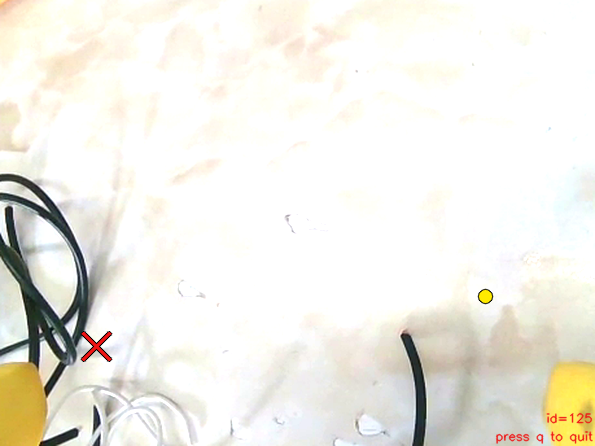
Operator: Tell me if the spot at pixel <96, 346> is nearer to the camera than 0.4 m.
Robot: yes
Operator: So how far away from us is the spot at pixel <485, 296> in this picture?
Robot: 0.165 m
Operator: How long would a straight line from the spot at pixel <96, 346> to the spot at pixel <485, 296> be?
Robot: 0.152 m
